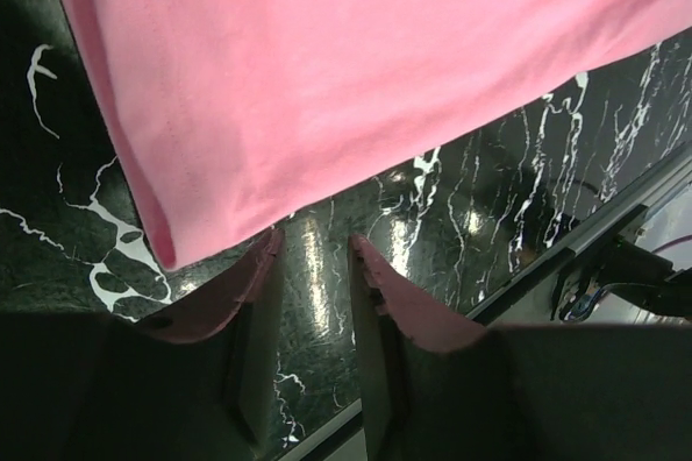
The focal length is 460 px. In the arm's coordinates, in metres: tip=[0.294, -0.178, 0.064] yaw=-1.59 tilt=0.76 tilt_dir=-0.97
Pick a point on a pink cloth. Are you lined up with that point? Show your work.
Pink cloth: at (269, 64)
Going straight down, the gripper lands at: (245, 193)
Error right in the picture ≈ 0.012 m
Error up in the picture ≈ 0.050 m
Picture right, in the arm's axes = (cos(yaw), sin(yaw)) = (cos(-1.59), sin(-1.59)) = (-0.019, -1.000)
Picture up, in the arm's axes = (-sin(yaw), cos(yaw)) = (1.000, -0.019)
Move = error right * picture right + error up * picture up = 0.012 * (-0.019, -1.000) + 0.050 * (1.000, -0.019) = (0.050, -0.013) m
Goal = tip + move = (0.294, -0.178) + (0.050, -0.013) = (0.344, -0.191) m
Length of the move = sqrt(0.050^2 + (-0.013)^2) = 0.052 m
Lined up (within 0.02 m)? 0.052 >= 0.02, so no
